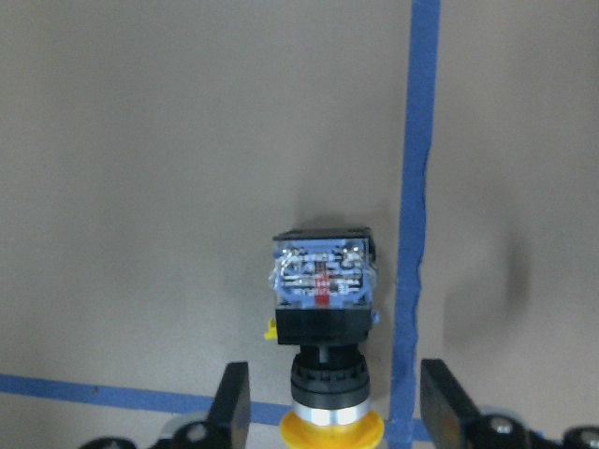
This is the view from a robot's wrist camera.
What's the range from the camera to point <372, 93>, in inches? Roughly 7 in
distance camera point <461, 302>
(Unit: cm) Roughly 17 cm
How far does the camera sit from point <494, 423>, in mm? Roughly 109 mm
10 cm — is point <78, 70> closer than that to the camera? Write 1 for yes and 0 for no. 0
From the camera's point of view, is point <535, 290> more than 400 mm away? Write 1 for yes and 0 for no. 0
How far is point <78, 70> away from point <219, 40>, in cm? Roughly 7 cm
